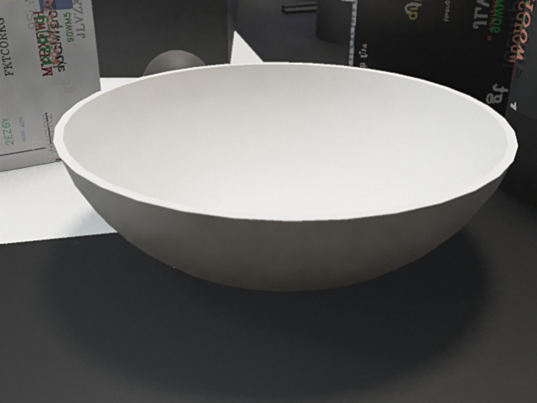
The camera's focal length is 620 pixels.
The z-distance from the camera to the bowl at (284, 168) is 12in.
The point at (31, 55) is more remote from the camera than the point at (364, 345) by 4in.
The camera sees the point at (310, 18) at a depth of 28in.
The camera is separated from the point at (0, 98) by 12in.
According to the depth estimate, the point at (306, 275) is 7in from the camera.
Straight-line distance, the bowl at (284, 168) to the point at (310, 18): 18in.
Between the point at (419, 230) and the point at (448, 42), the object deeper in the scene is the point at (448, 42).
